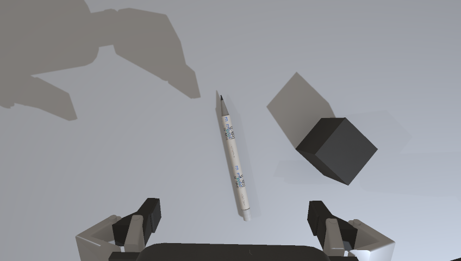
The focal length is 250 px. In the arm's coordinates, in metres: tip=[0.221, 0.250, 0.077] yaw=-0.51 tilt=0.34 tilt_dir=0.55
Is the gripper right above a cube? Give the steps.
Cube: pixel (336, 149)
Going straight down, the gripper lands at: (220, 181)
Gap right in the picture: about 0.105 m
Gap up in the picture: about 0.039 m
Picture right, in the arm's axes = (cos(yaw), sin(yaw)) = (cos(-0.51), sin(-0.51)) = (0.873, -0.488)
Picture up, in the arm's axes = (-sin(yaw), cos(yaw)) = (0.488, 0.873)
Move = gap right * picture right + gap up * picture up = 0.105 * (0.873, -0.488) + 0.039 * (0.488, 0.873) = (0.111, -0.017) m
New position = tip + move = (0.221, 0.250) + (0.111, -0.017) = (0.332, 0.233) m
Distance to move = sqrt(0.111^2 + (-0.017)^2) = 0.112 m
Lined up (within 0.02 m)? 0.112 >= 0.02, so no
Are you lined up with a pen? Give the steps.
Pen: pixel (235, 162)
Going straight down, the gripper lands at: (220, 181)
Gap right in the picture: about 0.014 m
Gap up in the picture: about 0.022 m
Picture right, in the arm's axes = (cos(yaw), sin(yaw)) = (cos(-0.51), sin(-0.51)) = (0.873, -0.488)
Picture up, in the arm's axes = (-sin(yaw), cos(yaw)) = (0.488, 0.873)
Move = gap right * picture right + gap up * picture up = 0.014 * (0.873, -0.488) + 0.022 * (0.488, 0.873) = (0.023, 0.012) m
New position = tip + move = (0.221, 0.250) + (0.023, 0.012) = (0.244, 0.262) m
Distance to move = sqrt(0.023^2 + 0.012^2) = 0.026 m
Lined up (within 0.02 m)? 0.026 >= 0.02, so no
